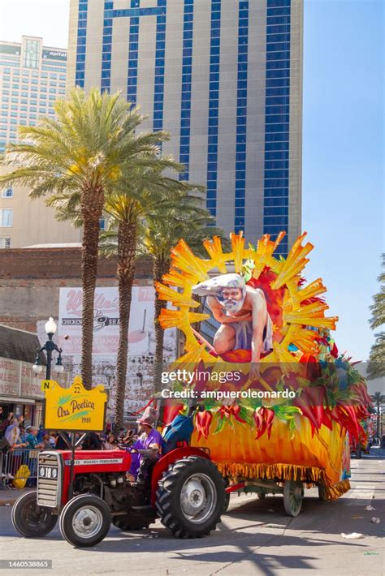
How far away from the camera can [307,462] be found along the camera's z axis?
13.2m

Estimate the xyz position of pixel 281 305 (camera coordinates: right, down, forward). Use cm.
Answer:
(167, 33, 1416)

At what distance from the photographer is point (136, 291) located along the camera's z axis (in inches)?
2039

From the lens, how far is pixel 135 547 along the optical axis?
33.9 feet

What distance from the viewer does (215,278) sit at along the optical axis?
1434 cm

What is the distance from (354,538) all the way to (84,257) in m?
18.4

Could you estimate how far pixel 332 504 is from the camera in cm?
1667

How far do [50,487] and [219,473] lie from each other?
269 centimetres

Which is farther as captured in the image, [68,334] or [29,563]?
[68,334]

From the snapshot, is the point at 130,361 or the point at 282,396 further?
the point at 130,361

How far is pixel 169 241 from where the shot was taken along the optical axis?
1400 inches

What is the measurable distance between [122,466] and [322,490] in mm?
5296

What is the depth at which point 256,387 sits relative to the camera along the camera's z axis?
13625mm

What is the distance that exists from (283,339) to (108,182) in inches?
575

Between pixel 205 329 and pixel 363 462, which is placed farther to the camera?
pixel 205 329

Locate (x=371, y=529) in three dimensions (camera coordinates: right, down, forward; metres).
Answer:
(2.96, 3.99, 12.43)

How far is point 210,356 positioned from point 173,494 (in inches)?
156

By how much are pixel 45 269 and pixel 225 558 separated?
1832 inches

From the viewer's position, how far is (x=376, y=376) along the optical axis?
60.0 meters

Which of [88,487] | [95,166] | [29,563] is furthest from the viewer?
[95,166]

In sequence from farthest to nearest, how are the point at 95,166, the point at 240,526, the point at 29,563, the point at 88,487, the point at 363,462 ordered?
1. the point at 363,462
2. the point at 95,166
3. the point at 240,526
4. the point at 88,487
5. the point at 29,563

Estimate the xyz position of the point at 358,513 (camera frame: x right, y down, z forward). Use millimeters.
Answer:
(3272, 4457, 14820)

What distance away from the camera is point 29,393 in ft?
92.7
